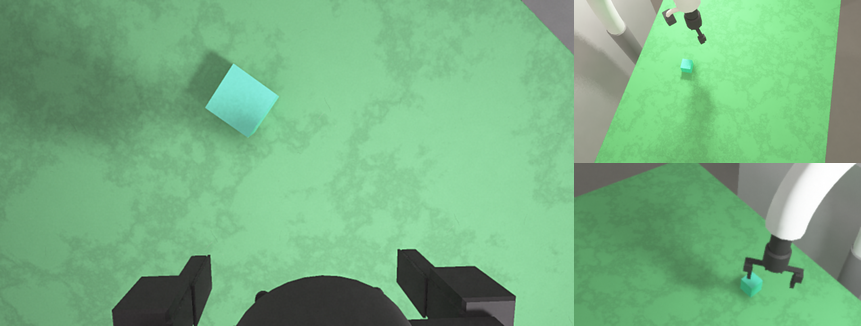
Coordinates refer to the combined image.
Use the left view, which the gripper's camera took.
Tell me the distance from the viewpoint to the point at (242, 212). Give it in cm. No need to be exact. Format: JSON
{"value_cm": 31}

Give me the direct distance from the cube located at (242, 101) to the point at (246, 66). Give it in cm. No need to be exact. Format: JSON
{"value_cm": 5}

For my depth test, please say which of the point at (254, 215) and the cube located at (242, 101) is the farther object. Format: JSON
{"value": "point at (254, 215)"}

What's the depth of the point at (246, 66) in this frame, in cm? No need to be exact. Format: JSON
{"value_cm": 28}

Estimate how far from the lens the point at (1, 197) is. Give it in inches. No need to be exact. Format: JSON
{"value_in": 12}

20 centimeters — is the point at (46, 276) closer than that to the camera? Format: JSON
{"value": false}

